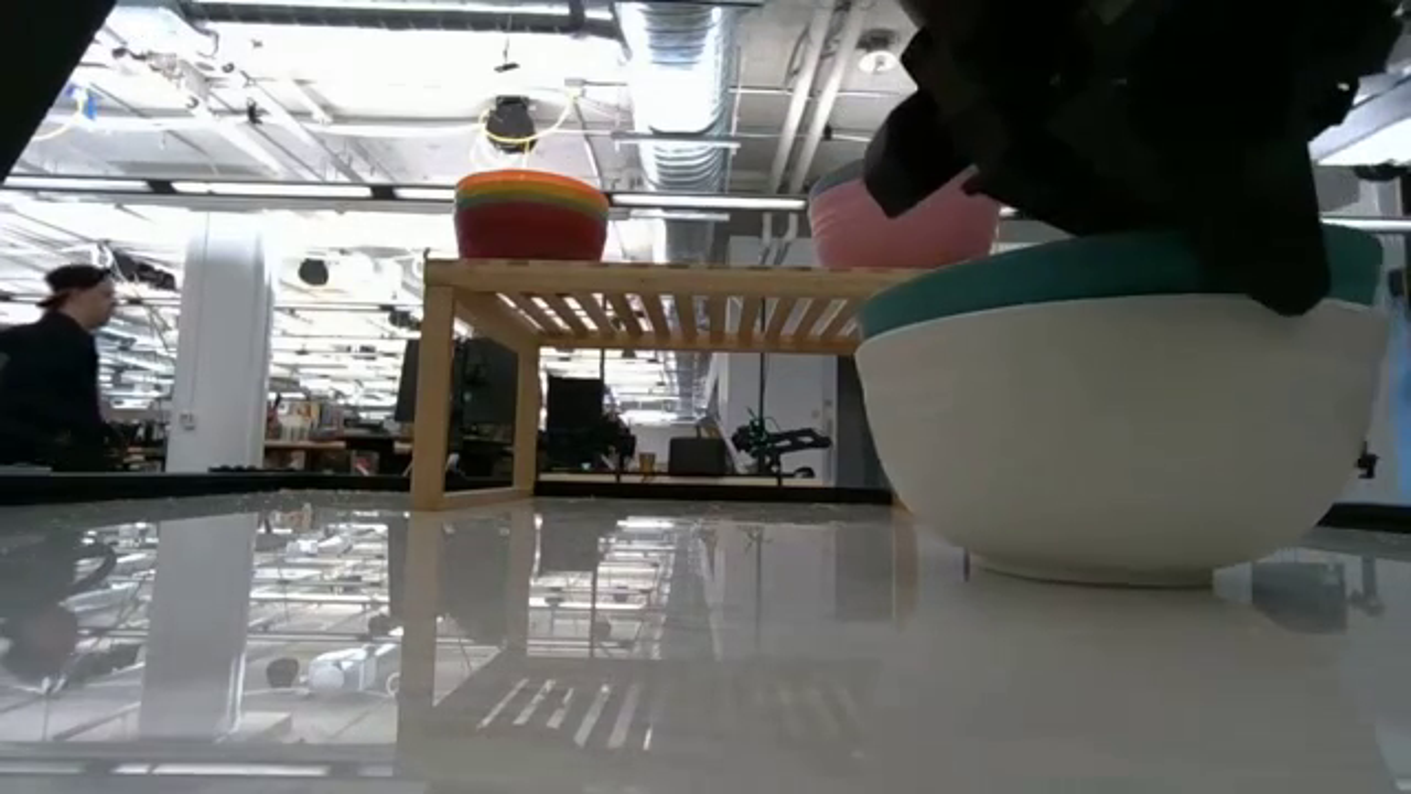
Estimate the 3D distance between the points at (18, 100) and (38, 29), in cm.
3.8
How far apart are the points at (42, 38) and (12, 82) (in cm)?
2.6
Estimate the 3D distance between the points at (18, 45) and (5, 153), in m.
0.058
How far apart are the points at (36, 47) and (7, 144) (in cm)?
5.4
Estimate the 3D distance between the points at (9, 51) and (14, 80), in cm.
1.4
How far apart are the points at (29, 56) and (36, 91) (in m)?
0.018
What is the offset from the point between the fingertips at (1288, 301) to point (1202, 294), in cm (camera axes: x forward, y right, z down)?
0.9, -1.4, -0.3
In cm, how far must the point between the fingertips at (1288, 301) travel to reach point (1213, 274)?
1.7
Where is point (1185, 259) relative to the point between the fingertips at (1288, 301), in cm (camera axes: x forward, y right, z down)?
0.4, -2.1, -1.1
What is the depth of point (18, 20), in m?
0.309
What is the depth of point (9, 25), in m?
0.309
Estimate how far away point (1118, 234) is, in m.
0.175
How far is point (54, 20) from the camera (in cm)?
31.6
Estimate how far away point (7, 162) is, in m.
0.348
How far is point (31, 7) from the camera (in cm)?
30.8
